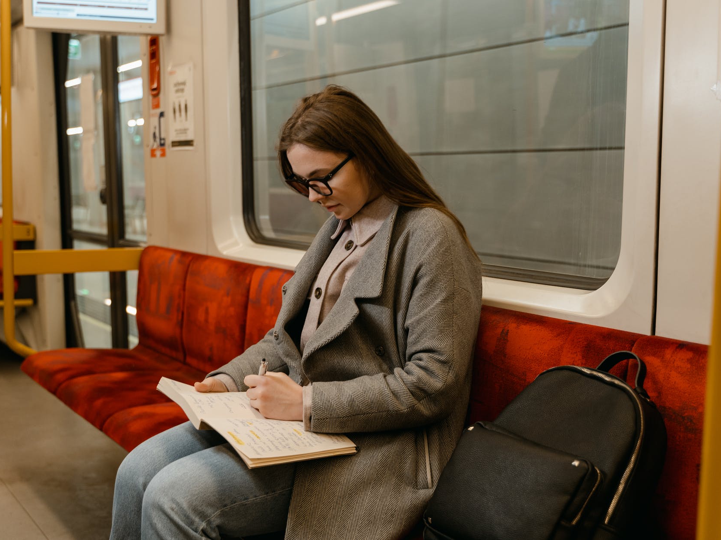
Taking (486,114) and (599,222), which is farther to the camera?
(486,114)

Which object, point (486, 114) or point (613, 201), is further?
point (486, 114)

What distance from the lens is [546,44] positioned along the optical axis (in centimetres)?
205

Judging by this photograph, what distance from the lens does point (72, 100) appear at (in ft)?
17.2

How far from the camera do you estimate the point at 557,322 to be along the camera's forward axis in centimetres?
170

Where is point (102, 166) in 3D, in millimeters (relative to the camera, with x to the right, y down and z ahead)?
(-1810, -731, 4875)

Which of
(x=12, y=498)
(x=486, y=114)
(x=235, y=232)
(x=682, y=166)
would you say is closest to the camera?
(x=682, y=166)

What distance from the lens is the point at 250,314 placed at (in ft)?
8.72

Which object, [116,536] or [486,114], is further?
[486,114]

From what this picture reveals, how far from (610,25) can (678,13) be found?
37 cm

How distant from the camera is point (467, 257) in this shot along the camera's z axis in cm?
162

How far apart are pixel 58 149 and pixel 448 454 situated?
475 centimetres

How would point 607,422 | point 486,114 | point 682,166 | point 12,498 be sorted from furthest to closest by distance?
point 12,498 > point 486,114 > point 682,166 > point 607,422

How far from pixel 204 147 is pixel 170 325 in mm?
870

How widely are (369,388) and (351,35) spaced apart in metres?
1.80

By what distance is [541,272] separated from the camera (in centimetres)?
205

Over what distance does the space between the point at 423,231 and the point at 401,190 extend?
0.53 ft

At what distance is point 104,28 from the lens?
321 cm

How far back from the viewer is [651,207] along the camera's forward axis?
1576 mm

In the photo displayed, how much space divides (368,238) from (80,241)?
4.18 meters

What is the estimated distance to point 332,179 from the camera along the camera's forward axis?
1.68 metres

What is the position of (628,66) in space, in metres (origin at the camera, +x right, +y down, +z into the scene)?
(0.62, -0.48, 1.64)

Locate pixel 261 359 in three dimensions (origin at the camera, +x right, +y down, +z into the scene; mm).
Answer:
(-277, 250, 1953)
